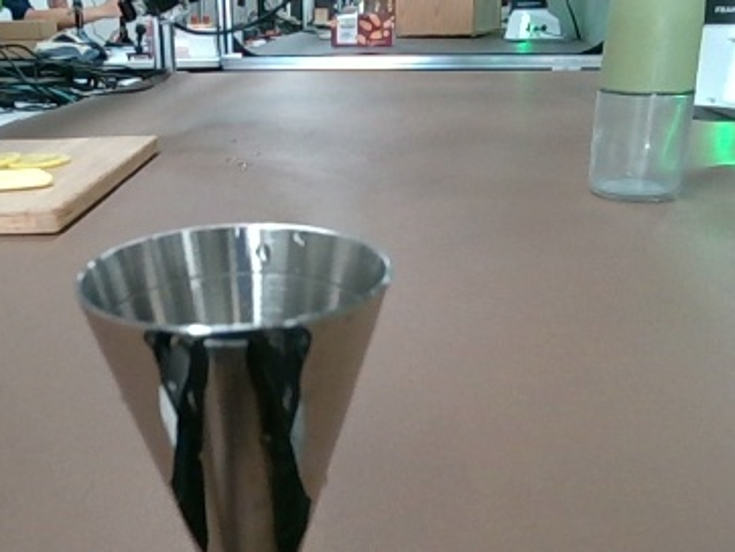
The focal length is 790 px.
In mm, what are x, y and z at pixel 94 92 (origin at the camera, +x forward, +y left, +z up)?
(1519, 541, 364)

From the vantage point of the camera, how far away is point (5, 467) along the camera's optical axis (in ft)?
0.88

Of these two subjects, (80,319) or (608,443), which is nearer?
(608,443)

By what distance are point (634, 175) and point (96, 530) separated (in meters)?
0.53

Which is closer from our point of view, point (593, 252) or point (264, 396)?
point (264, 396)

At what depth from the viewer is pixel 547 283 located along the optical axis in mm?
465

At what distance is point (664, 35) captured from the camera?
60.9cm

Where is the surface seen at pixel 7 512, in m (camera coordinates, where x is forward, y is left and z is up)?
(0.244, 0.118, -0.078)

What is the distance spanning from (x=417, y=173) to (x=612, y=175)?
176 millimetres

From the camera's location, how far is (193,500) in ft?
0.36

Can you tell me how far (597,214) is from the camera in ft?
2.01

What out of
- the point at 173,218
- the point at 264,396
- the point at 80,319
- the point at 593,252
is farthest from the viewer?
the point at 173,218

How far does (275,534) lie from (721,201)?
618 mm

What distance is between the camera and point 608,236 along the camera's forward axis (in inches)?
21.96

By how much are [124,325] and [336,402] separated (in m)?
0.03

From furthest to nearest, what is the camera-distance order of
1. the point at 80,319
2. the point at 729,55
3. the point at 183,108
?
the point at 183,108, the point at 729,55, the point at 80,319

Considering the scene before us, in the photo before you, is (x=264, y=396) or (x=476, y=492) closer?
(x=264, y=396)

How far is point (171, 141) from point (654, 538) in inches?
31.35

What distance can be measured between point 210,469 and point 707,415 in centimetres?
26.6

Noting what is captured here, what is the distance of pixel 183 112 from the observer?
1175mm

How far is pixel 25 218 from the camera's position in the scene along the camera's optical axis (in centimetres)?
54.3

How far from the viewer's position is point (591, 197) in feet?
2.17

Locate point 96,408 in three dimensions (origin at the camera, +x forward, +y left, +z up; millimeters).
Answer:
(313, 111, -55)
